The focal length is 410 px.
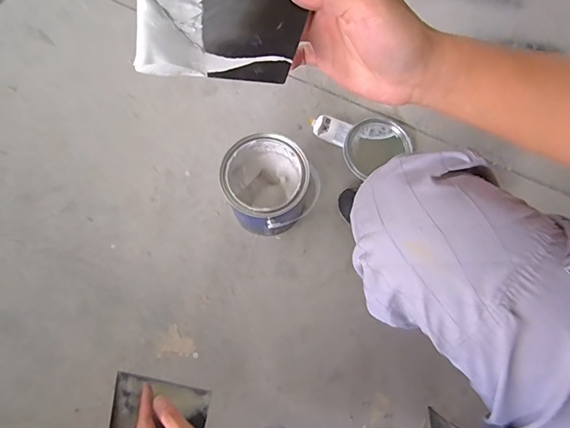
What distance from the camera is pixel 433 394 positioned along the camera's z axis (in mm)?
720

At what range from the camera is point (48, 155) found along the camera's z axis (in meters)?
0.822

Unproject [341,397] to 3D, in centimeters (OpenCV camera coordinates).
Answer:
(9.6, 31.8, 72.8)

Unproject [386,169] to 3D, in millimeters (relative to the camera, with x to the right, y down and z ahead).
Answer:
(91, -40, 372)

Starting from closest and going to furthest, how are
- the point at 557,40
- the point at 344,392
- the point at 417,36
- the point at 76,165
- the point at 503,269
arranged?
1. the point at 417,36
2. the point at 503,269
3. the point at 344,392
4. the point at 76,165
5. the point at 557,40

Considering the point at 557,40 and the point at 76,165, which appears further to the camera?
the point at 557,40

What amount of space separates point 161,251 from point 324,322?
0.337 m

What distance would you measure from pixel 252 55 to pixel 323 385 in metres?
0.607

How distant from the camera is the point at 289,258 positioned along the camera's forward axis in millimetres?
794

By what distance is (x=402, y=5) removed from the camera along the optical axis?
0.283 metres

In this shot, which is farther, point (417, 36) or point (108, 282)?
point (108, 282)

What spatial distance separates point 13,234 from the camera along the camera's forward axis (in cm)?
79.1

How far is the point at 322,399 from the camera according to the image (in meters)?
0.727

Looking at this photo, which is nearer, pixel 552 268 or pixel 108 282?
pixel 552 268

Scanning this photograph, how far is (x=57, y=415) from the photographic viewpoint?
28.12 inches

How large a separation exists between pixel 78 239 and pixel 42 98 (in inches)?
13.10

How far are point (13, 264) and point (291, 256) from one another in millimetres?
543

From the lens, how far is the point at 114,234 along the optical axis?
0.794 m

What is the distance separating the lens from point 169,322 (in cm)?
75.6

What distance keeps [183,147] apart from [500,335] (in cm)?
67.8

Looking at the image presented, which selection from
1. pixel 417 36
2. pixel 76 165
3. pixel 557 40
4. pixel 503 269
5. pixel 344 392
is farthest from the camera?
pixel 557 40

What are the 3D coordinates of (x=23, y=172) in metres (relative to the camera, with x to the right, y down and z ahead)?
(-0.535, -0.084, 0.809)

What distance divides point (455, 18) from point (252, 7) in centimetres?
86.6
